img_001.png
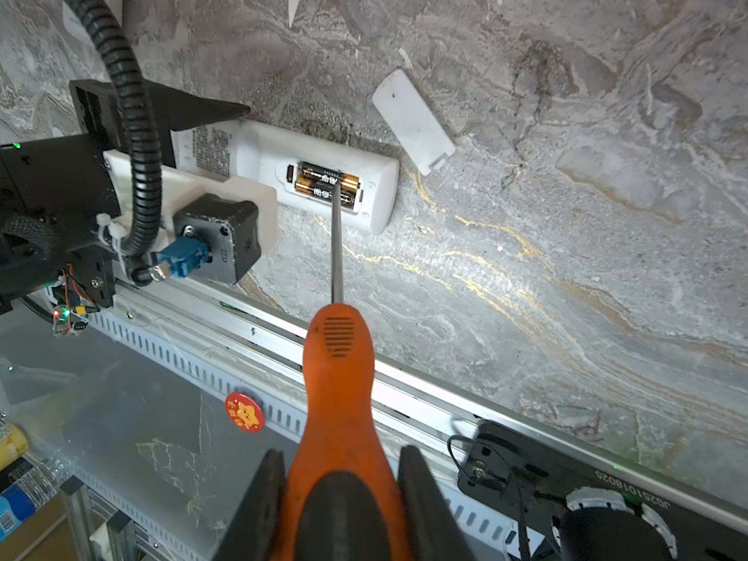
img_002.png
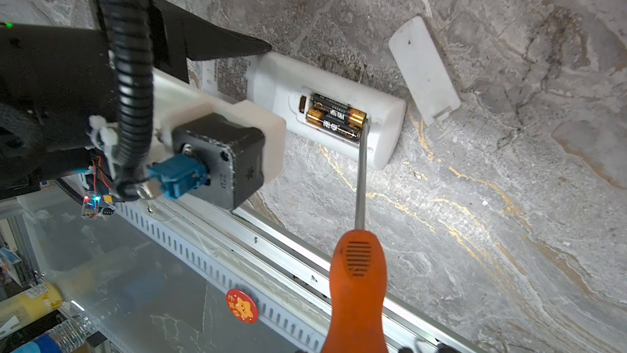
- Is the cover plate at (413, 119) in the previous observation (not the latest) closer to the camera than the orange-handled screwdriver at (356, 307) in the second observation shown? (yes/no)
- No.
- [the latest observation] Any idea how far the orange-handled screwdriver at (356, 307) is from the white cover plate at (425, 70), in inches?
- 6 inches.
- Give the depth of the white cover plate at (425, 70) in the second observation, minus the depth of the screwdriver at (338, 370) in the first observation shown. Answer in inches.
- 3 inches.
